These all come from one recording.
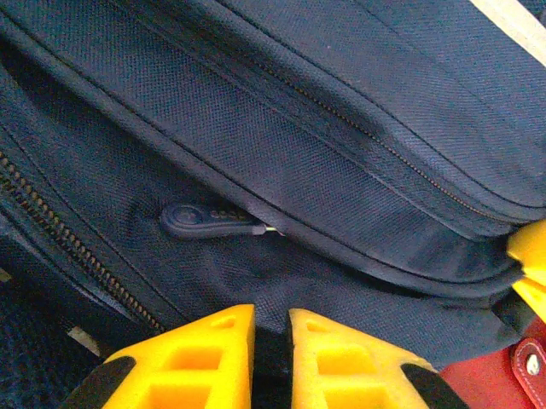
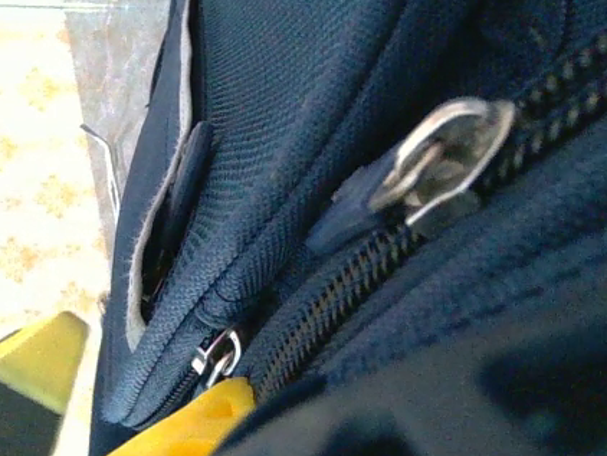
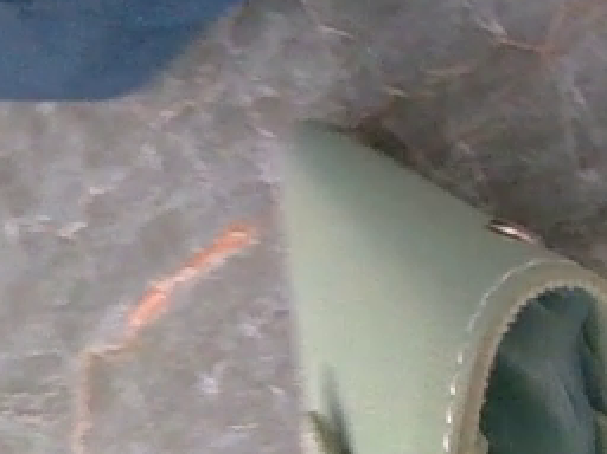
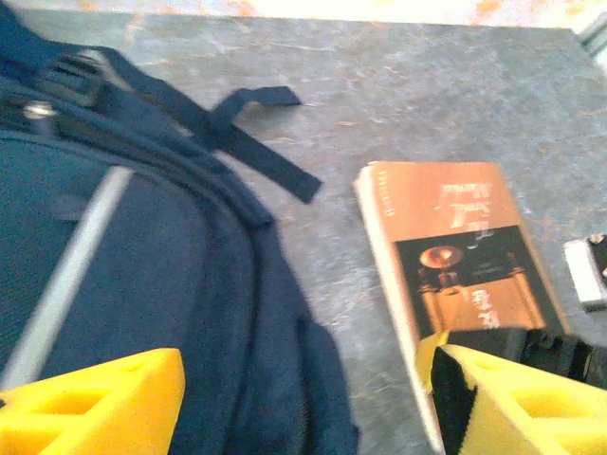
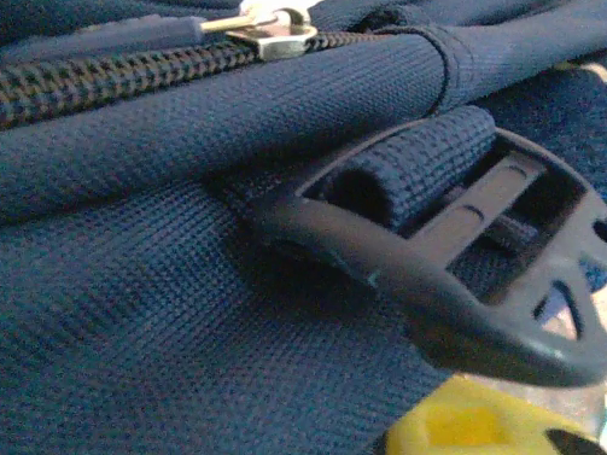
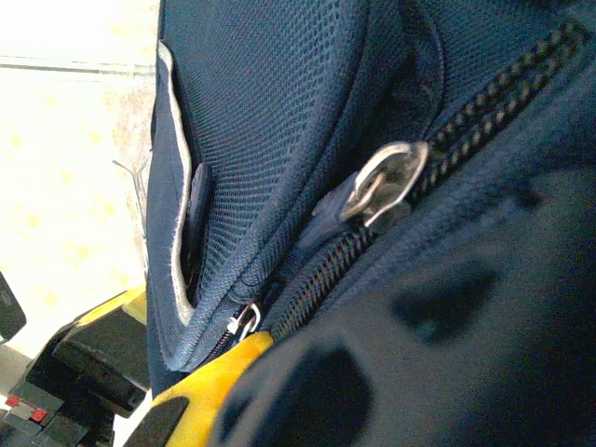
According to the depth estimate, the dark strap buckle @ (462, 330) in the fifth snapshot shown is 0.055m from the camera.
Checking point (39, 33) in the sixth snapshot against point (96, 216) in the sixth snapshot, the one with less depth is point (39, 33) in the sixth snapshot.
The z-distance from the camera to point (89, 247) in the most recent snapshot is 0.684m.
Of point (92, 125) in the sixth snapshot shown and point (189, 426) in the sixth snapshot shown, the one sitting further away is point (92, 125) in the sixth snapshot shown.
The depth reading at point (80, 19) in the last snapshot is 0.538m.
